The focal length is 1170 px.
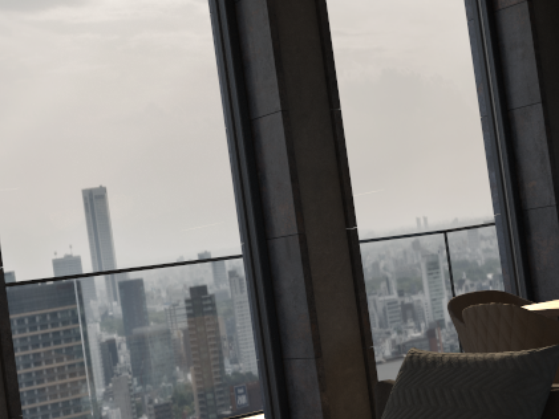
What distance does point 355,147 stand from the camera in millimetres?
6326

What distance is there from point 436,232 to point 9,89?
8.60 ft

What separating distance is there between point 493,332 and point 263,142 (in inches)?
83.4

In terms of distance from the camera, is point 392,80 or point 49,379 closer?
point 49,379

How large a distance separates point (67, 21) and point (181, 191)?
95 centimetres

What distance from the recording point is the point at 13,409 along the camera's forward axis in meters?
4.64

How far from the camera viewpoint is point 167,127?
18.4ft

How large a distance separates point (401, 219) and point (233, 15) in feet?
4.87

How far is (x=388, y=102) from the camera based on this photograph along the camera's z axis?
6.52 m

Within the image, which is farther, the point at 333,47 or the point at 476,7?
the point at 476,7

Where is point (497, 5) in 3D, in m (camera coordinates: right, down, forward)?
(1.29, -1.21, 7.05)

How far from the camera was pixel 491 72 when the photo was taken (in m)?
7.04

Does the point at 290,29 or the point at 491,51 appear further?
the point at 491,51

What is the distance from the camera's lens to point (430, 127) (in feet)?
22.0

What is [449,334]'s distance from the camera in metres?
6.58

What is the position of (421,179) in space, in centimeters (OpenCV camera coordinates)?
(79, -17, 660)

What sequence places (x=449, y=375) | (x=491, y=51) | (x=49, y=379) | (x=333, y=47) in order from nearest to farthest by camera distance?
(x=449, y=375) → (x=49, y=379) → (x=333, y=47) → (x=491, y=51)

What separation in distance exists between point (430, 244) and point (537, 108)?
1.06 metres

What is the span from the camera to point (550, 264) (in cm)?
687

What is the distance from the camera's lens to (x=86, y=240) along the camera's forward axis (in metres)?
5.28

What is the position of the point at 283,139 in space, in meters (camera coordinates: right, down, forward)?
(0.02, -0.33, 5.67)

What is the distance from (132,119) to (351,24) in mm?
1531

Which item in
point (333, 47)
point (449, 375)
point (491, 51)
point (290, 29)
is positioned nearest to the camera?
point (449, 375)
